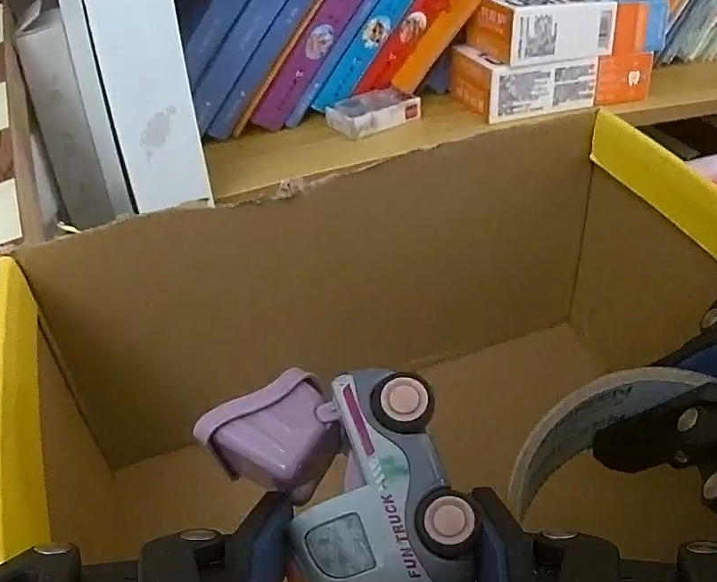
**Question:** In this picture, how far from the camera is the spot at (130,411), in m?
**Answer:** 0.26 m

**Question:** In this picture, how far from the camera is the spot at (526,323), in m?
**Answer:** 0.31 m

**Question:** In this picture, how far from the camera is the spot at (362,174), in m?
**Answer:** 0.23 m

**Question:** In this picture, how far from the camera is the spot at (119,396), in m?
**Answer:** 0.25 m

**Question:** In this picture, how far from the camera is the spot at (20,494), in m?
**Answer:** 0.14 m

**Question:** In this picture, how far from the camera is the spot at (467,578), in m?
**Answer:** 0.12 m

